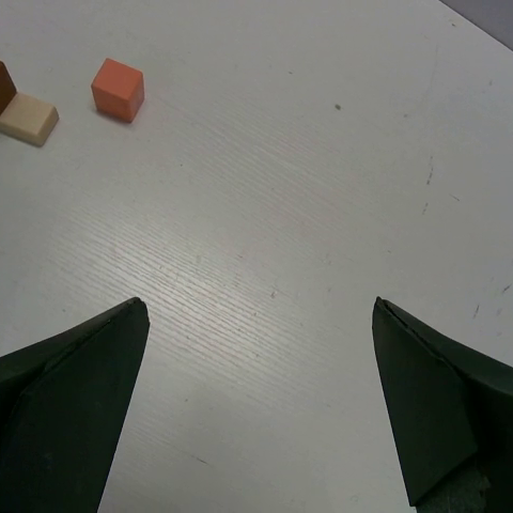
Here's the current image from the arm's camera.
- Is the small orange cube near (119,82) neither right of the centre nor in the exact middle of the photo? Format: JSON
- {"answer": "yes"}
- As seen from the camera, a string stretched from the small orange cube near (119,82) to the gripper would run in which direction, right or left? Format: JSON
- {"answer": "right"}
